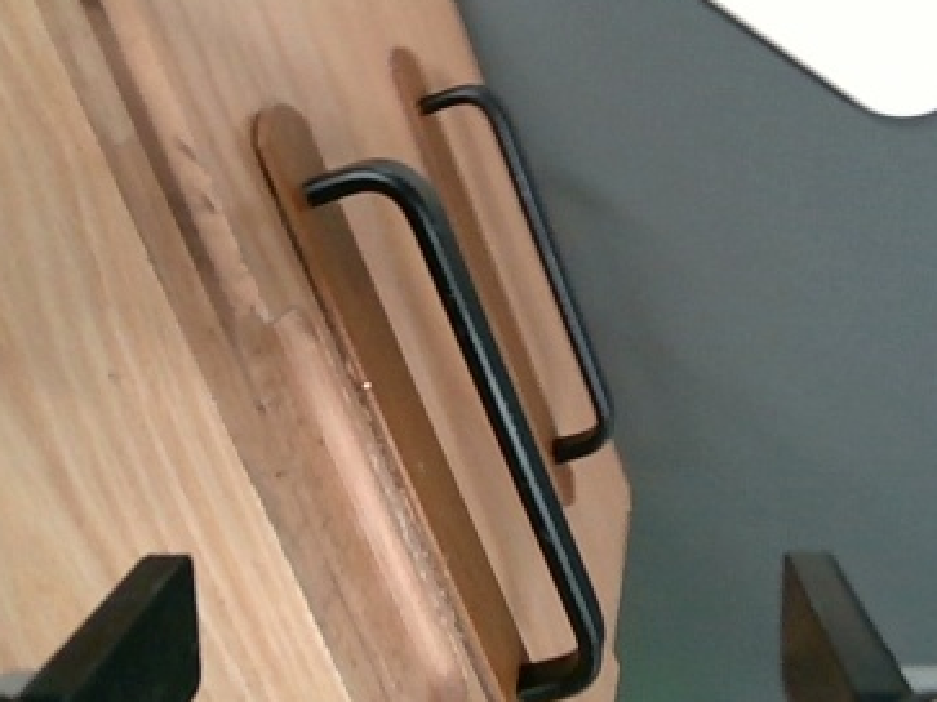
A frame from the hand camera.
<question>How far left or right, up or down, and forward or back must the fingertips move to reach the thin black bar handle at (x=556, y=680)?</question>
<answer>1.3 centimeters to the right, 9.6 centimeters down, 12.5 centimeters forward</answer>
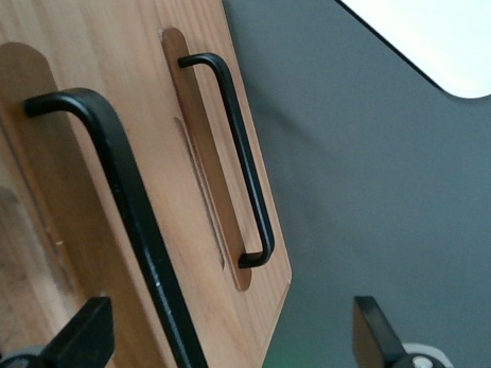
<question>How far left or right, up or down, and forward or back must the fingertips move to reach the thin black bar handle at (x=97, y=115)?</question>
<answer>4.8 centimeters to the left, 7.1 centimeters up, 0.3 centimeters forward</answer>
